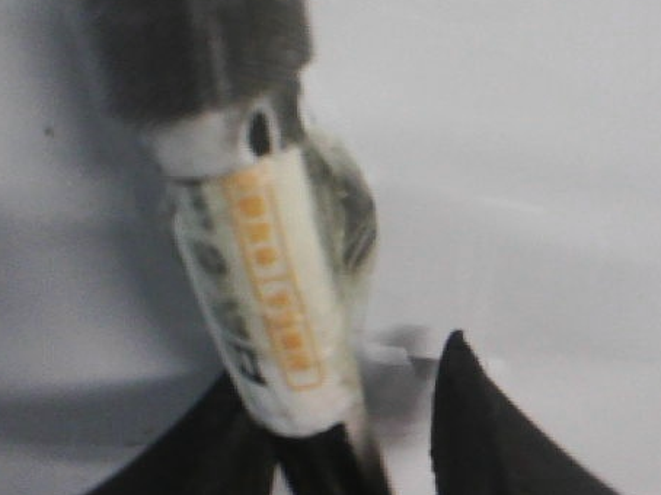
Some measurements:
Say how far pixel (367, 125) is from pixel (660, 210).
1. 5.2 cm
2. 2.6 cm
1.

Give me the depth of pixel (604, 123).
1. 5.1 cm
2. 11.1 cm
2.

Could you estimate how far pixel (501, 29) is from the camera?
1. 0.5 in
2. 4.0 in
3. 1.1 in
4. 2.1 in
2.

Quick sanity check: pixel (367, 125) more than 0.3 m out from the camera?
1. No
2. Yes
1.

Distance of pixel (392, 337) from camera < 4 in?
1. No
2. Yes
1.

